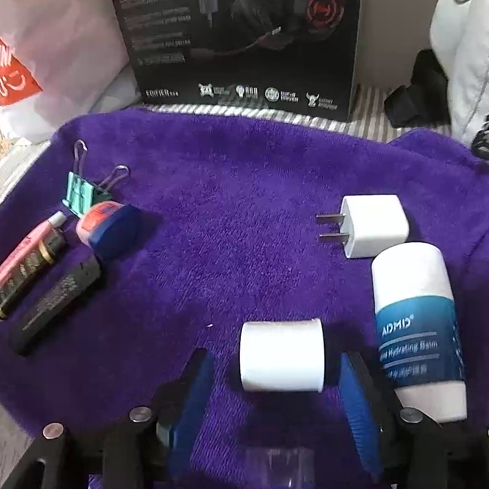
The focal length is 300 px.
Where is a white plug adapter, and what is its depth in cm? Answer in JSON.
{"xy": [372, 226], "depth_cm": 13.7}
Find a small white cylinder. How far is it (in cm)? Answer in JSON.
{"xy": [282, 355], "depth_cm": 10.9}
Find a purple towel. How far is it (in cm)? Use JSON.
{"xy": [230, 219], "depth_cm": 17.3}
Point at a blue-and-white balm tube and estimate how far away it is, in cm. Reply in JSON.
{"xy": [416, 328], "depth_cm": 10.4}
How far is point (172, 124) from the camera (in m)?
0.185
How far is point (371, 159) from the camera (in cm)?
15.8
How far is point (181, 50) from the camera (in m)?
0.199
